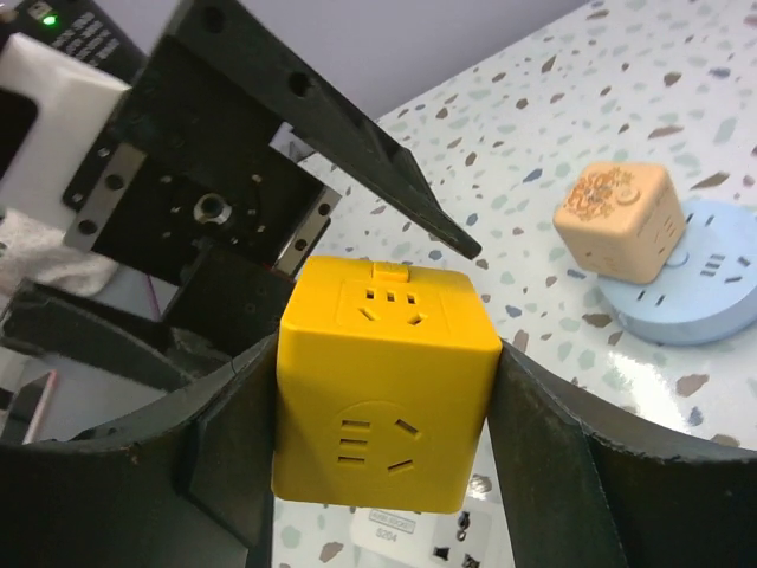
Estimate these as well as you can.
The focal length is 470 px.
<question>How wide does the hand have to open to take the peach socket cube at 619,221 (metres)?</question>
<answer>0.074 m</answer>
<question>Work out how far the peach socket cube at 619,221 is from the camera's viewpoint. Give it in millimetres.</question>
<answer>274 mm</answer>
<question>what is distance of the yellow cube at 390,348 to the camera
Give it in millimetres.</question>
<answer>116 mm</answer>
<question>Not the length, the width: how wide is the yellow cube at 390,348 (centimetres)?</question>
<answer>5.6 cm</answer>
